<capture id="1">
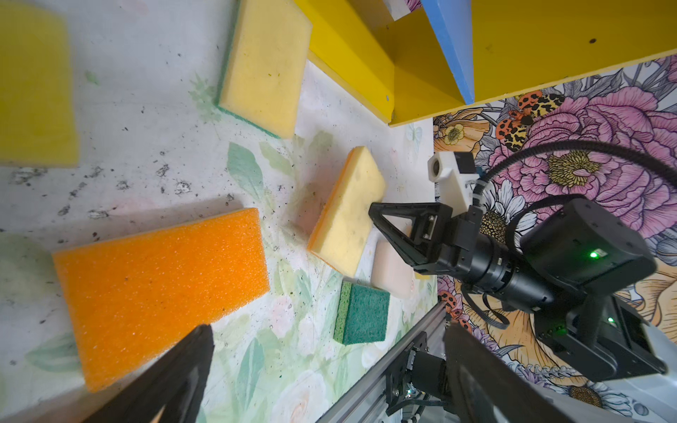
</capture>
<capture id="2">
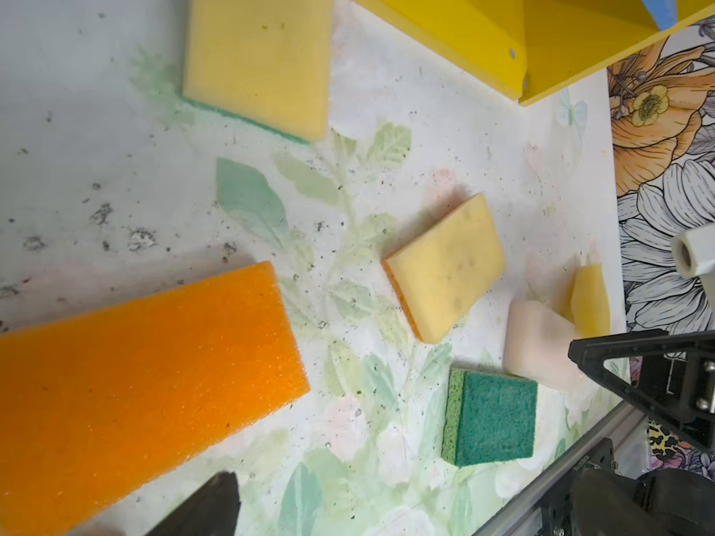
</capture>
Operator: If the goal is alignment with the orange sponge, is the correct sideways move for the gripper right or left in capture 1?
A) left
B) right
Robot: A
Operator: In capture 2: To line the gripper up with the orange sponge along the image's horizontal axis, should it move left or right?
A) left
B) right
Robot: A
